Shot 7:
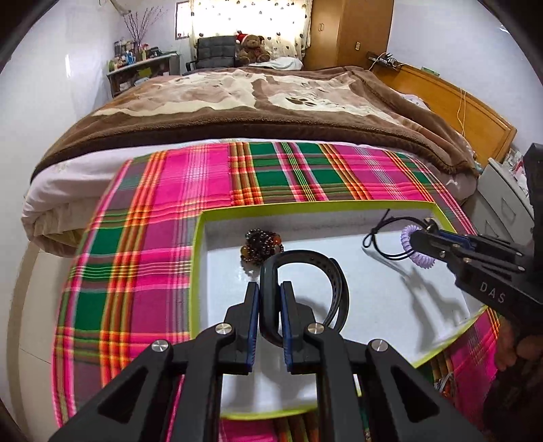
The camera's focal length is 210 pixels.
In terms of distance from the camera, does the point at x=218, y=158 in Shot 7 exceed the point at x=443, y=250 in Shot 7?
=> Yes.
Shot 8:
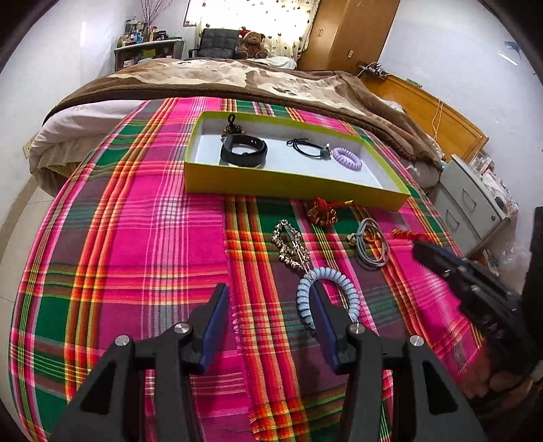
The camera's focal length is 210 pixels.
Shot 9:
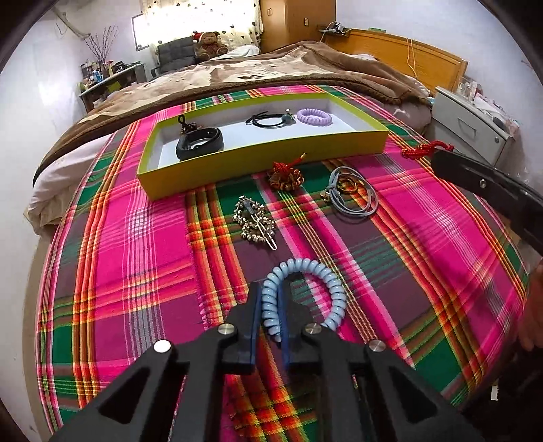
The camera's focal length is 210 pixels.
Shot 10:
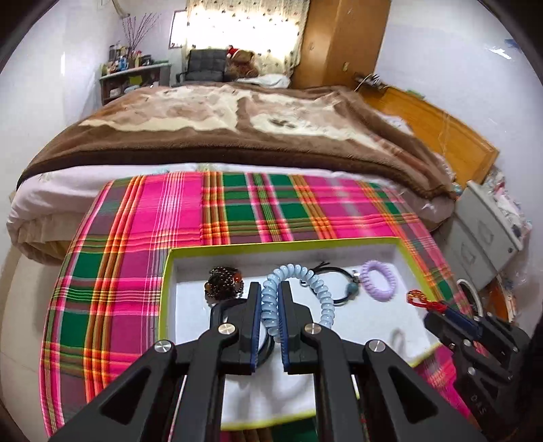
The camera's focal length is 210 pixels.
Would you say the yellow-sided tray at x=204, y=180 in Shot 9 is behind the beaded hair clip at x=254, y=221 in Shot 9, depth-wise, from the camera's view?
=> Yes.
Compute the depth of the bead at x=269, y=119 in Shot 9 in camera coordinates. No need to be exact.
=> 11 in.
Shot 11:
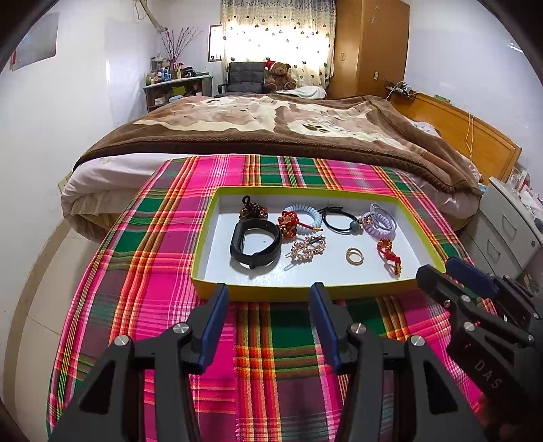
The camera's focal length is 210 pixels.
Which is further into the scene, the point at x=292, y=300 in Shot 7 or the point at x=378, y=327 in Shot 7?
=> The point at x=378, y=327 in Shot 7.
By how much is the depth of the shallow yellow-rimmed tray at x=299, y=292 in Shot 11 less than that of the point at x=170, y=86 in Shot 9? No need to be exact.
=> 23 in.
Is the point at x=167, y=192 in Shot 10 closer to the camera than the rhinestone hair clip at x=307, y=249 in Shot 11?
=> No.
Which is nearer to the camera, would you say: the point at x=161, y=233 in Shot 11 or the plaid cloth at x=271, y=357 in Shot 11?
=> The plaid cloth at x=271, y=357 in Shot 11.
